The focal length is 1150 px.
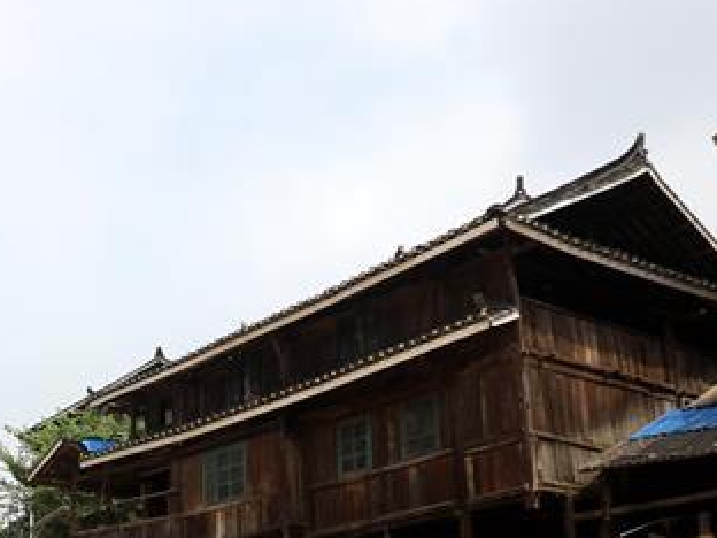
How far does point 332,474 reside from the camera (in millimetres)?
20670

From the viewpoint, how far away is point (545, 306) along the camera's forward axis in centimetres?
1882

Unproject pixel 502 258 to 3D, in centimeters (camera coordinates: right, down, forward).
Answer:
(211, -10, 1880)

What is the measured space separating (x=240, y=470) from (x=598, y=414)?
22.5 feet

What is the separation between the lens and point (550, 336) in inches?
736

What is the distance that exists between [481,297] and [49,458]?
1220cm

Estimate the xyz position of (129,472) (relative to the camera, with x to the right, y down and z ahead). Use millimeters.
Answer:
(-5110, 4571, 25342)

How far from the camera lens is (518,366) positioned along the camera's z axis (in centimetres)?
1789

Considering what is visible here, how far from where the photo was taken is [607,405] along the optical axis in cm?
1931

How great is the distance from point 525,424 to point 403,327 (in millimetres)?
3608

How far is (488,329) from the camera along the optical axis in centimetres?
1768

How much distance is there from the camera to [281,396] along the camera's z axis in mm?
20534

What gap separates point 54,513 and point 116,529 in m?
8.72

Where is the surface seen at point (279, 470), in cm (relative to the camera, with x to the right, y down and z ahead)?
(-146, 372, 2128)

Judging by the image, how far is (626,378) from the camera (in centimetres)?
1992

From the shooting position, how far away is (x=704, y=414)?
17975mm
